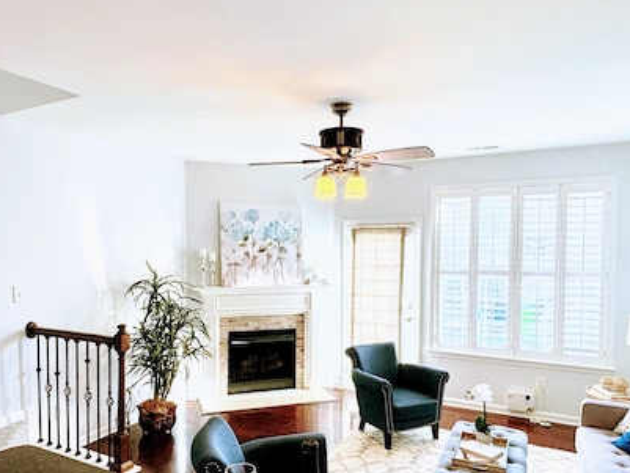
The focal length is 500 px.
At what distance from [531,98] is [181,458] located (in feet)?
12.1

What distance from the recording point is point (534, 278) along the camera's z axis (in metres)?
5.16

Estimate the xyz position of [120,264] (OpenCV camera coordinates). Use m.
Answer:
(-1.87, 0.27, 4.67)

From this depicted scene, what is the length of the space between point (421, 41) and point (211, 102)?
4.91 feet

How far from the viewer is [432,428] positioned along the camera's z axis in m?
4.40

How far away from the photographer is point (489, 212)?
211 inches

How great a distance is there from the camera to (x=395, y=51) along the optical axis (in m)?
2.51

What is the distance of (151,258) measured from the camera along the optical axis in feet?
16.6

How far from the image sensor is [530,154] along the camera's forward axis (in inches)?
204

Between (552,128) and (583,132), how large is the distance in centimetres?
39

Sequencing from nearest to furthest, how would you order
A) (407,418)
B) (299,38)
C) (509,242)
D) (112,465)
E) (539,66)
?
(299,38), (539,66), (112,465), (407,418), (509,242)

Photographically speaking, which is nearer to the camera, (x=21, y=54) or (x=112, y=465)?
(x=21, y=54)

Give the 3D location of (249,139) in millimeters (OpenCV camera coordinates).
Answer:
(-590, -847, 4439)

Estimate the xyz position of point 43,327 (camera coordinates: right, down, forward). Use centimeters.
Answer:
(-217, 73, 381)

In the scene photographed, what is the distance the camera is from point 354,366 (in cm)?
454

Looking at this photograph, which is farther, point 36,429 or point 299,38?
point 36,429

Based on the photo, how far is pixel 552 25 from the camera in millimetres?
2285

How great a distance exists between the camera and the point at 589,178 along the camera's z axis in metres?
4.93

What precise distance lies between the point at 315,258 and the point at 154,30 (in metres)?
4.08

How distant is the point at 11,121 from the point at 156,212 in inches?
67.3

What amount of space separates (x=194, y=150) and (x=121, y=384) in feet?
8.11

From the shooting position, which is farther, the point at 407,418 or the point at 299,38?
the point at 407,418

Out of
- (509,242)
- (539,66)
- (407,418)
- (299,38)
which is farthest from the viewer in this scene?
(509,242)
